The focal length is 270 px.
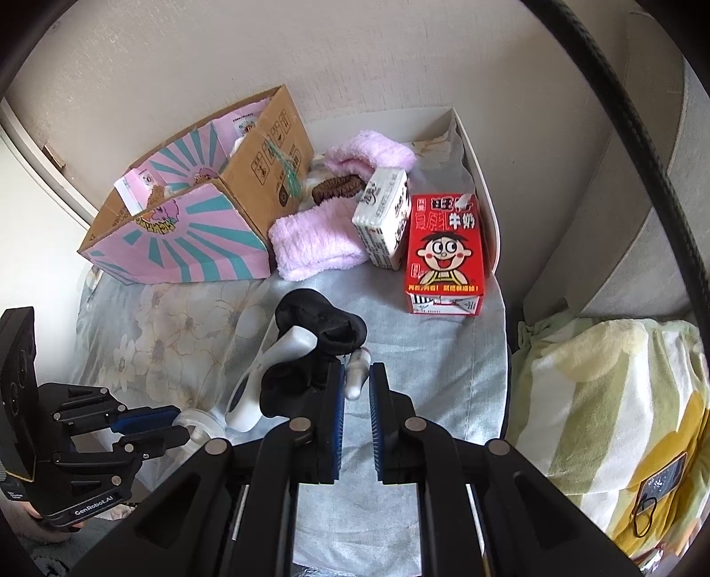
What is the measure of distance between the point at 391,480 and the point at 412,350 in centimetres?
11.4

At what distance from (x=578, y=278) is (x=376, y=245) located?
1.089 ft

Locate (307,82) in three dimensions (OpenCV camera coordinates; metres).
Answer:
(-0.050, -0.233, 0.221)

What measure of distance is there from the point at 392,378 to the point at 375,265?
0.086 m

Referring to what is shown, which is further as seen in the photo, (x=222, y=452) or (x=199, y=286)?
(x=199, y=286)

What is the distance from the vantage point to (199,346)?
228 millimetres

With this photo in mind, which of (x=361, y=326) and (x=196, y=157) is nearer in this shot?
(x=361, y=326)

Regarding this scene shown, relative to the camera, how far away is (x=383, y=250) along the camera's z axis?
182 millimetres

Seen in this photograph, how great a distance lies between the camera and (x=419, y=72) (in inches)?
7.87

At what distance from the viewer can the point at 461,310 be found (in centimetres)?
17.1

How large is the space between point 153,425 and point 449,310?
0.235 meters

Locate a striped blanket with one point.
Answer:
(590, 400)

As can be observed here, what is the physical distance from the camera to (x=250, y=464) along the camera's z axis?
68 millimetres

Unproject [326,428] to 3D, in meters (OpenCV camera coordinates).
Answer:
(-0.009, 0.041, 0.081)

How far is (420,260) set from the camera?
0.555 ft

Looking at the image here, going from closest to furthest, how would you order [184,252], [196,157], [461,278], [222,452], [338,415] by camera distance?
[222,452] → [338,415] → [461,278] → [184,252] → [196,157]

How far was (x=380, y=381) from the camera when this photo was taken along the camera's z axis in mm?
108

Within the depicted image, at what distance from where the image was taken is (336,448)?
0.075 m
